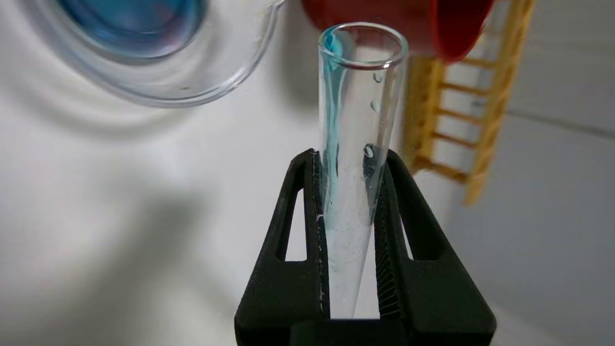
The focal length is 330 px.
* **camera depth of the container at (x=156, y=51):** 152 mm
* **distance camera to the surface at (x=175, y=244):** 195 mm
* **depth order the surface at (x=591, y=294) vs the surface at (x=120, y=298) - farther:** The surface at (x=591, y=294)
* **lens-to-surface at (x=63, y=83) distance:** 131 mm
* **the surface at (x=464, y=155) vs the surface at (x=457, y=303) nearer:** The surface at (x=457, y=303)
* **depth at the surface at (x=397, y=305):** 109 mm
